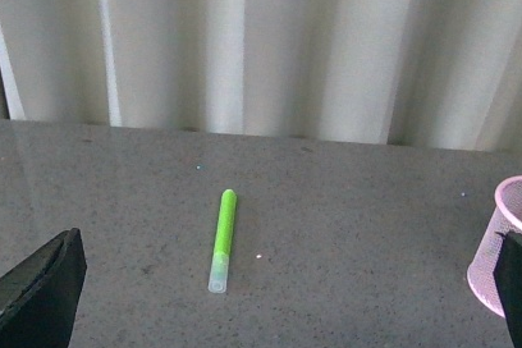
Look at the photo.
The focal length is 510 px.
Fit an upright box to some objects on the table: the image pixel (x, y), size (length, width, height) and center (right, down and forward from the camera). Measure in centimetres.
green marker: [218, 278]; [12.5, 1.6, 1.5]; [-3.6, 6.3, 49.7] cm

